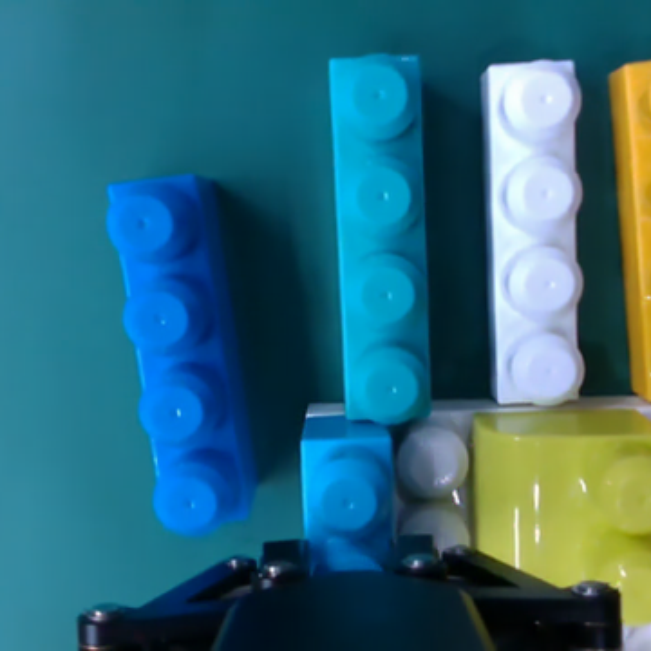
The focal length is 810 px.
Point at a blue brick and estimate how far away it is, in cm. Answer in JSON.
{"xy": [163, 208], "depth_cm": 26.6}
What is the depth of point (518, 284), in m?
0.293
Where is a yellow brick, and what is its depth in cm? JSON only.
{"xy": [577, 487], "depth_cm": 27.5}
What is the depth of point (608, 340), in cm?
33.3
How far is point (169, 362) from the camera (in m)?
0.284
